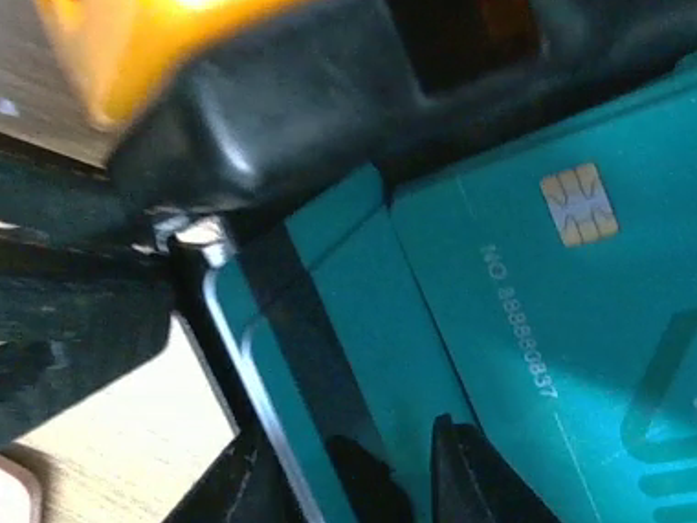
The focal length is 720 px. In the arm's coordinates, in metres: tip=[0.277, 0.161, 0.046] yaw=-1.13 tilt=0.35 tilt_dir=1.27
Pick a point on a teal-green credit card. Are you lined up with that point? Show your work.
Teal-green credit card: at (615, 270)
Spot straight below the gripper: (358, 464)
Offset right in the image ~ 0.033 m
Offset up in the image ~ 0.022 m
Image right, in the arm's axes = (cos(yaw), sin(yaw)) = (cos(-1.13), sin(-1.13)) = (0.427, -0.904)
Image up, in the arm's axes = (-sin(yaw), cos(yaw)) = (0.904, 0.427)
Move = offset right * image right + offset up * image up = 0.033 * (0.427, -0.904) + 0.022 * (0.904, 0.427) = (0.034, -0.020) m
New position = tip + move = (0.277, 0.161) + (0.034, -0.020) = (0.311, 0.141) m
Distance to move = sqrt(0.034**2 + (-0.020)**2) = 0.039 m
Lined up (within 0.02 m)? 0.039 >= 0.02, so no
